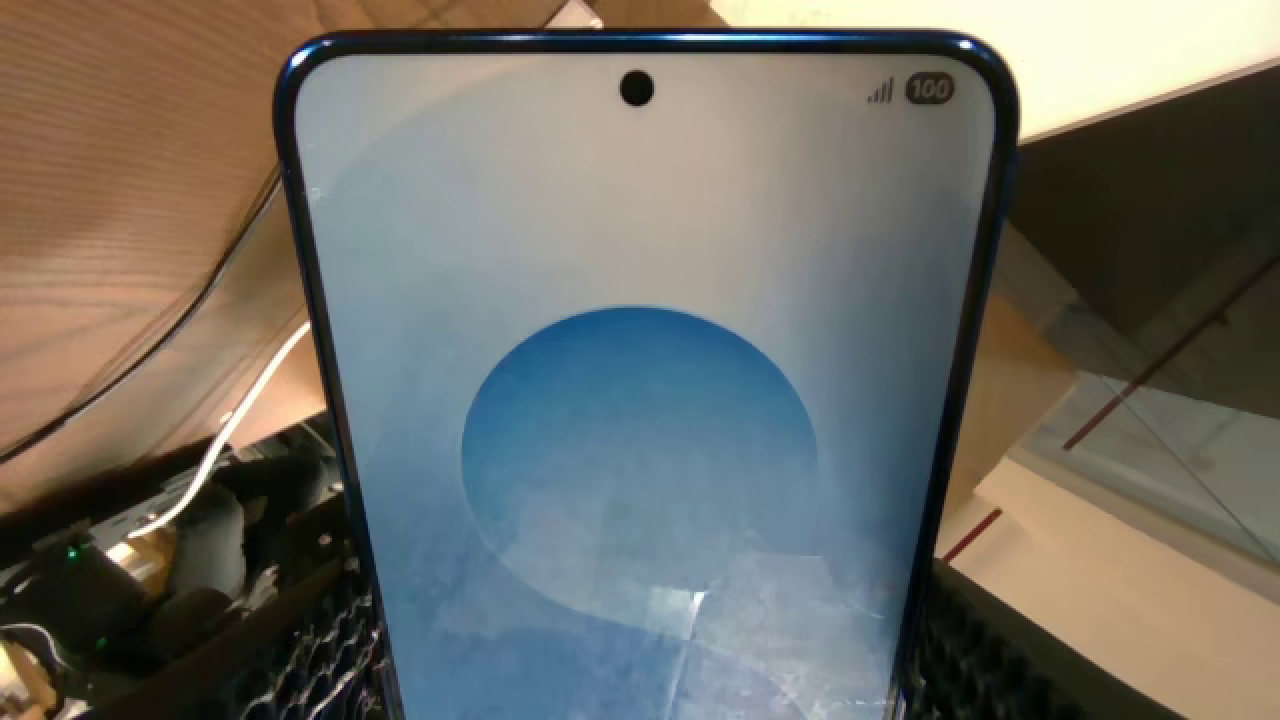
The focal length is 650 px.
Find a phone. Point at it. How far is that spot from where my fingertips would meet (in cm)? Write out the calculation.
Where the fingertips would meet: pixel (638, 590), depth ≈ 9.5 cm
Phone: pixel (647, 229), depth ≈ 7.2 cm
Forward = object depth − fingertip depth = 7.2 − 9.5 = -2.3 cm
Right of the fingertips ≈ 0.1 cm
Down from the fingertips ≈ -4.8 cm
Total distance = √(forward² + right² + down²) = √((-2.3)² + 0.1² + (-4.8)²) = 5.3 cm
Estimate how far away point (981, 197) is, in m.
0.069
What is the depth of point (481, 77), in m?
0.066
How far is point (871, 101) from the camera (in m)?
0.066
